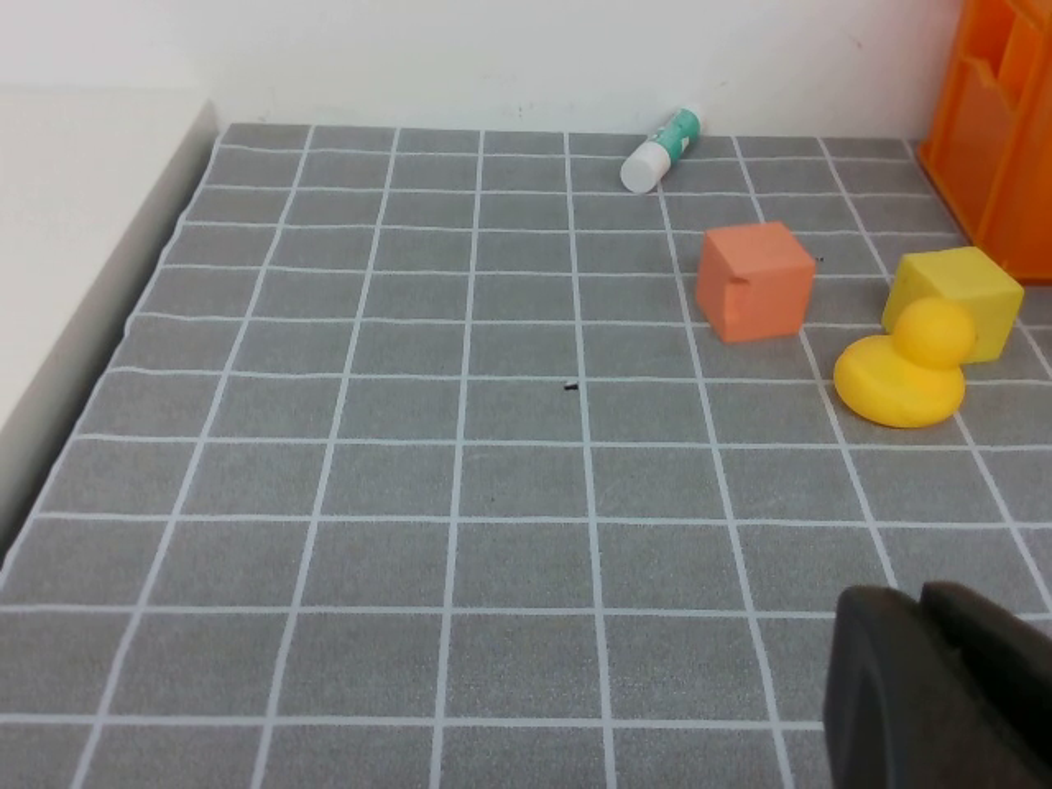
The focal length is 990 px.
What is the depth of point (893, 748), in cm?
8.0
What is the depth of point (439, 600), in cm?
32.2
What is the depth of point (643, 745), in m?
0.284
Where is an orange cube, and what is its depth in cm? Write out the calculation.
Position in the image: (758, 272)
Edges: (698, 287), (812, 276)
Span in pixels = sqrt((812 - 698)**2 + (287 - 276)**2) = 115 px
Physical span ~ 5.1 cm
Distance from the camera = focal length * physical span / span in pixels = 990 * 5.1 / 115 = 43.9 cm
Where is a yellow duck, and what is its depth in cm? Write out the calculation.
Position in the image: (899, 378)
Edges: (891, 335), (946, 417)
Span in pixels = sqrt((946 - 891)**2 + (417 - 335)**2) = 99 px
Physical span ~ 3.8 cm
Distance from the camera = focal length * physical span / span in pixels = 990 * 3.8 / 99 = 38.0 cm
